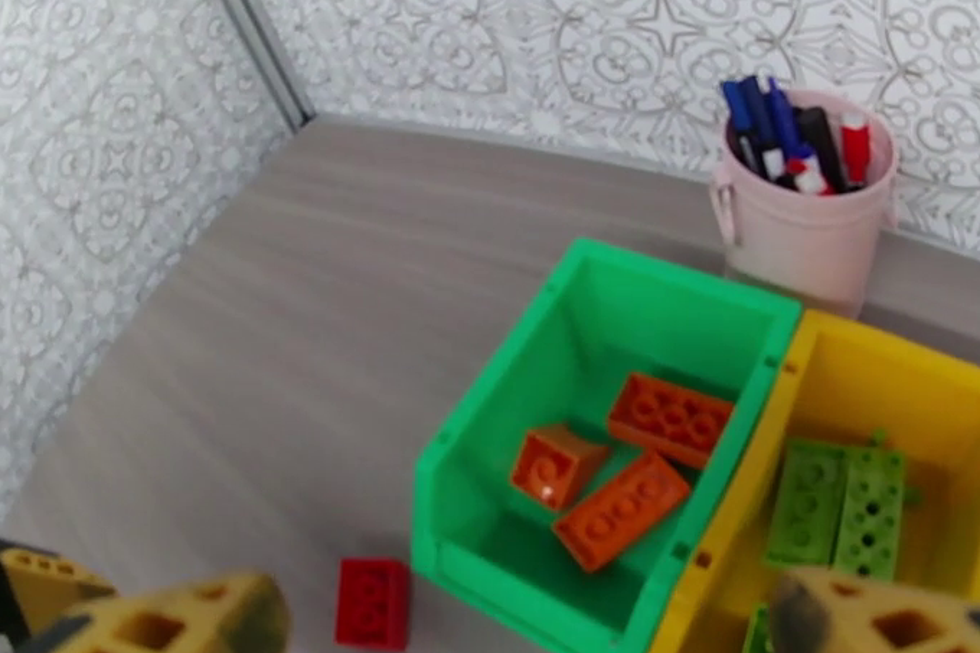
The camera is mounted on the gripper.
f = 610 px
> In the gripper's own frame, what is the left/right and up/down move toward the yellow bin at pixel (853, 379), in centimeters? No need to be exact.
right 15 cm / down 6 cm
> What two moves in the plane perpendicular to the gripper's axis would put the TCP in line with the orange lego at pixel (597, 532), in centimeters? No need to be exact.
right 3 cm / down 14 cm
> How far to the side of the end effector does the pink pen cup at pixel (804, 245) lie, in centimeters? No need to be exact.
right 13 cm
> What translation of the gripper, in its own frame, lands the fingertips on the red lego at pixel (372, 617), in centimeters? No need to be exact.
left 8 cm / down 18 cm / forward 11 cm
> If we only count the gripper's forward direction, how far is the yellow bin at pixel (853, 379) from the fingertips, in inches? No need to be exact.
6 in
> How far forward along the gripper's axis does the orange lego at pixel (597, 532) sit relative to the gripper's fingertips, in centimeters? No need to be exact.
14 cm
